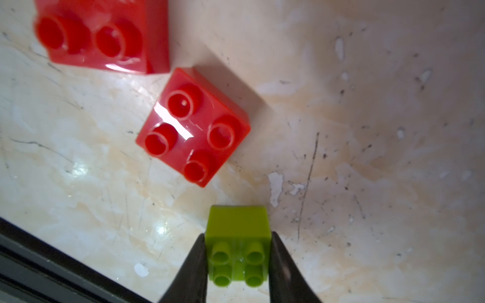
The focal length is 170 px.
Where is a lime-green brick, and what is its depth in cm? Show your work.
Location: (238, 232)
Opposite edges: (205, 245), (269, 246)
Size in the image = √((269 − 205)² + (246 − 245)²) = 64 px
Real size ≈ 3.0 cm
Distance from the camera = focal length × real size ÷ size in the image = 170 × 3.0 ÷ 64 = 8.0 cm
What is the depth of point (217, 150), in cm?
6.3
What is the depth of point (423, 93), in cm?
7.3
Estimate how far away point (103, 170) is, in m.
0.09
